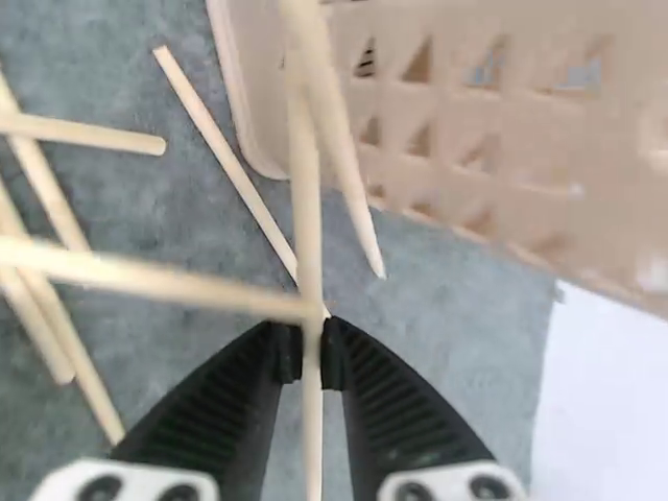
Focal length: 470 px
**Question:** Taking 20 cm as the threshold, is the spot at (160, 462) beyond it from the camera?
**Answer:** no

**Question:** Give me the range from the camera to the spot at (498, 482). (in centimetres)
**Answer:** 7.4 cm

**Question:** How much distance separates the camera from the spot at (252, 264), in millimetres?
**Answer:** 193 mm

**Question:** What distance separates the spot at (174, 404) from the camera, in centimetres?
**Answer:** 9.2 cm

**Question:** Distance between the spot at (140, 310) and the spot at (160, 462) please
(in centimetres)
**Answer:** 9.5 cm

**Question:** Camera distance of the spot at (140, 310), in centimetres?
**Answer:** 16.6 cm

